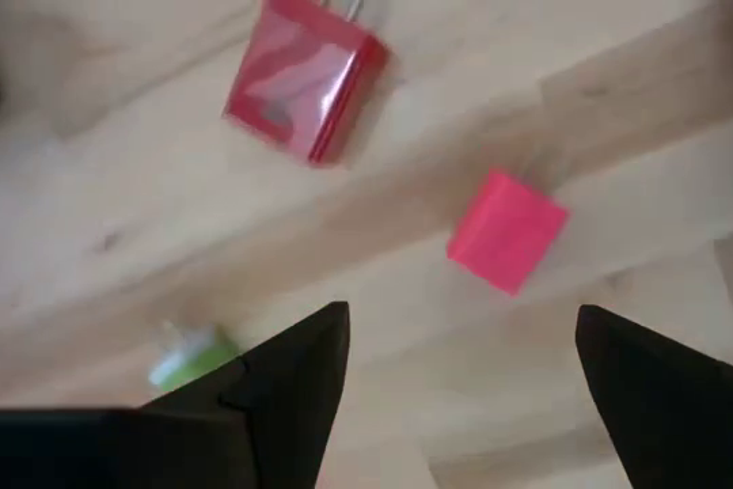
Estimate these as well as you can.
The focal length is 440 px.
For the tool tip to get to the red block, move it 0.8 inches right, 0.1 inches up and 2.4 inches forward.
